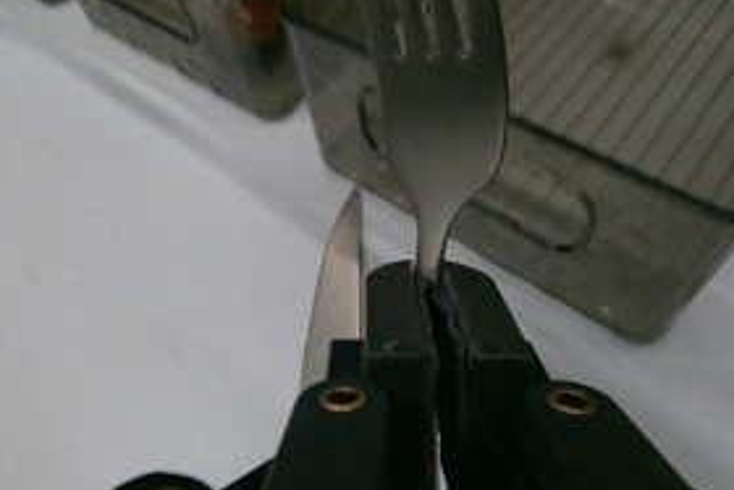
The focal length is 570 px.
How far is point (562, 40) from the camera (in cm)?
26.7
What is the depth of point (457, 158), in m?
0.10
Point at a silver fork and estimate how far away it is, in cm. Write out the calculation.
Location: (439, 61)
Edges: (385, 117), (506, 92)
Apparent span = √((506 - 385)² + (117 - 92)²) = 124 px
Physical span ≈ 2.0 cm
Distance from the camera = focal length × physical span / apparent span = 570 × 2.0 / 124 = 9.2 cm
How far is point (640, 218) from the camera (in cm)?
14.4
